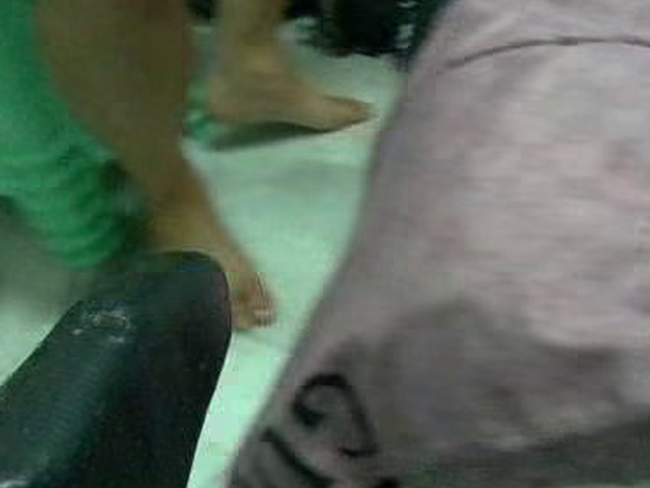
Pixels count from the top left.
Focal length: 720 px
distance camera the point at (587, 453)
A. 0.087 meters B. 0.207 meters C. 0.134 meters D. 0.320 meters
B
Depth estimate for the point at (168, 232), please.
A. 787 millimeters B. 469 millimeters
A
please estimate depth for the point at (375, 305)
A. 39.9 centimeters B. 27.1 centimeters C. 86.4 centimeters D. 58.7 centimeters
B
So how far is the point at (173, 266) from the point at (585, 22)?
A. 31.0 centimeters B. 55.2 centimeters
A
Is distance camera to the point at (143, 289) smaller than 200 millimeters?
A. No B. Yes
B
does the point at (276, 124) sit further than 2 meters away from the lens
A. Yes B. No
B
